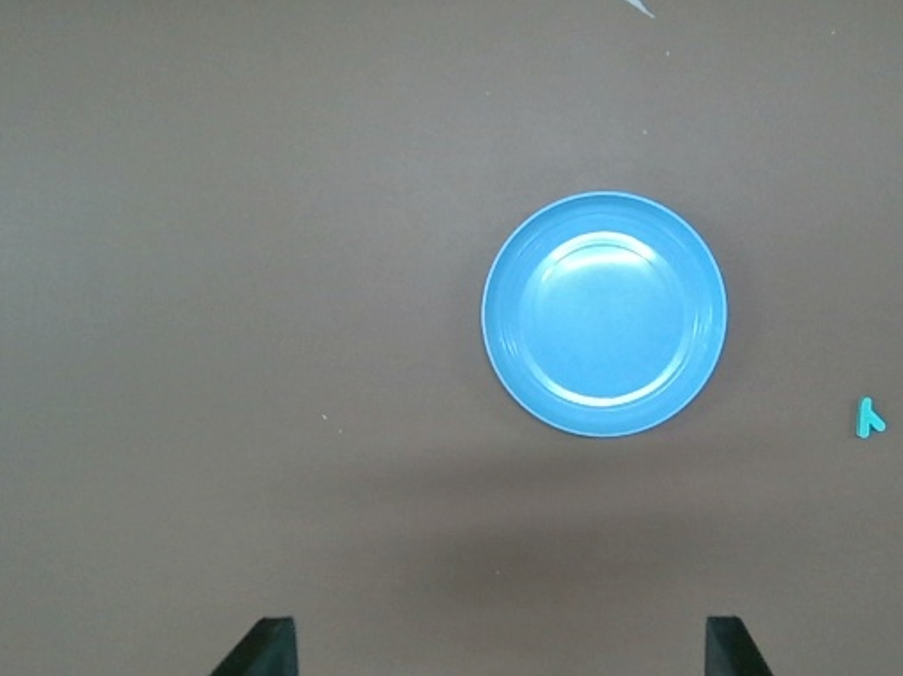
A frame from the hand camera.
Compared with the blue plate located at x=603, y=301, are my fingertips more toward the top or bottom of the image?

Bottom.

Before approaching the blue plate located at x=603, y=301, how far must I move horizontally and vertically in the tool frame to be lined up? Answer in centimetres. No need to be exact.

6 centimetres to the right and 8 centimetres up.

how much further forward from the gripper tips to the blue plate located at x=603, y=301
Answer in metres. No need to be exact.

Roughly 0.42 metres.

